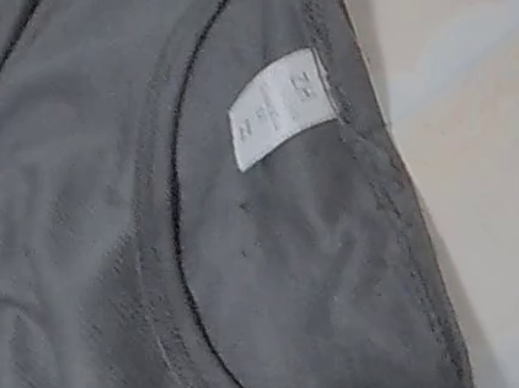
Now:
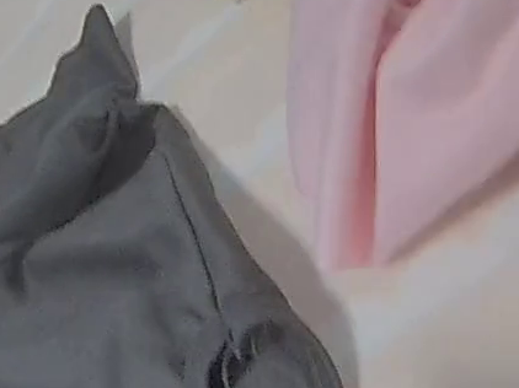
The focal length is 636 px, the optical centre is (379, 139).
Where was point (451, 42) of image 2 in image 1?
out of view
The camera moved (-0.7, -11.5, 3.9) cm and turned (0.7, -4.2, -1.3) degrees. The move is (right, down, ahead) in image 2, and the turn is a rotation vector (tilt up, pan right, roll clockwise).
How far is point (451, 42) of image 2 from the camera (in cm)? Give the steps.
Match in image 1: out of view, so can't triangulate
Depth ≈ 14.2 cm
